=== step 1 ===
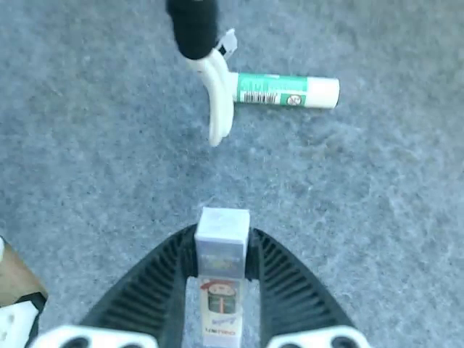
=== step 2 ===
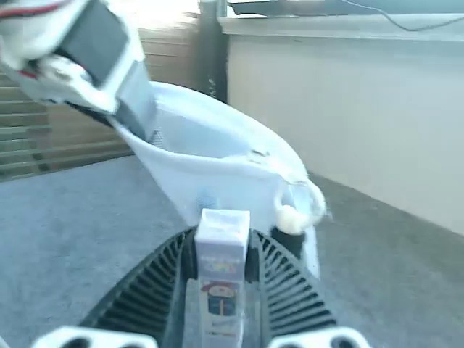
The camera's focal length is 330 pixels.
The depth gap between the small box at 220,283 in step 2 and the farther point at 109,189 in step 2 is 422 millimetres.
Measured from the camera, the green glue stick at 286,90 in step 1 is 219 millimetres away.
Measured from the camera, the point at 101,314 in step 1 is 81 millimetres away.
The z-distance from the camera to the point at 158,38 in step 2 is 675 millimetres.
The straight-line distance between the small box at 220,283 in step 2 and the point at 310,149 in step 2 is 544 millimetres.
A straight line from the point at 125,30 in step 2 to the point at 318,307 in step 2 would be 157 millimetres long.
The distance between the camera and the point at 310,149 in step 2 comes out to 640 millimetres.
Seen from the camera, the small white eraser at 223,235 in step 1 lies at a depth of 117 millimetres.
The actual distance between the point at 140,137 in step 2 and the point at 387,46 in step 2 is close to 417 millimetres.
